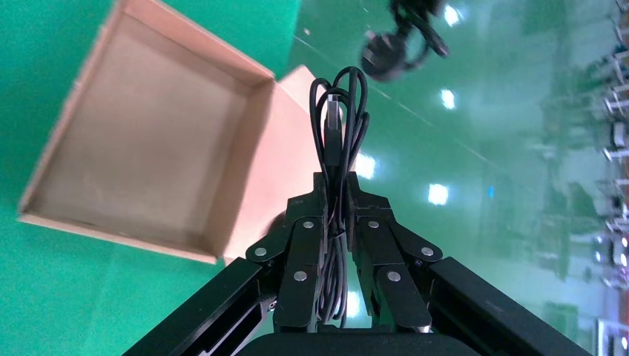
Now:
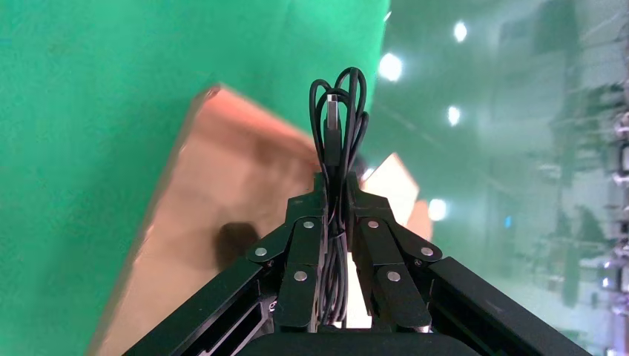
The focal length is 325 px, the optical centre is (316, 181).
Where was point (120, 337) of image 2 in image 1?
[82, 191]
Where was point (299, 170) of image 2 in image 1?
[235, 85]
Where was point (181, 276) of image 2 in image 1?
[131, 153]
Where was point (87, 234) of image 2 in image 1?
[53, 108]
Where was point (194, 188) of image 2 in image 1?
[141, 87]
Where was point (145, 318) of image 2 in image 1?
[102, 180]
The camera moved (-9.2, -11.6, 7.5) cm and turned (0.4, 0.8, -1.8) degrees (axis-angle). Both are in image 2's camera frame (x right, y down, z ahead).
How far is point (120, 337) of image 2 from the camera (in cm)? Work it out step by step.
Same point in image 1: (82, 191)
Lens distortion: small
Without the rotation = (82, 191) rotated by (-0.4, -0.8, 1.8) degrees = (75, 186)
Parallax in y = 186 - 337 = -151 px
Pixels from centre = 186 - 181 = 5 px
Depth = (focal length · move down - pixels from centre · move ahead) / parallax = (325 · (-11.6) - 5 · 7.5) / (-151) = (-3770 - 37.5) / (-151) = -3807.5 / (-151) = 25.2 cm
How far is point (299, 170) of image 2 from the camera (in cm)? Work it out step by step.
Same point in image 1: (235, 85)
Lens distortion: small
Without the rotation = (235, 85) rotated by (-0.4, -0.8, 1.8) degrees = (233, 85)
Parallax in y = 85 - 170 = -85 px
Pixels from centre = 85 - 181 = -96 px
Depth = (focal length · move down - pixels from centre · move ahead) / parallax = (325 · (-11.6) - (-96) · 7.5) / (-85) = (-3770 - (-720)) / (-85) = -3050 / (-85) = 35.9 cm
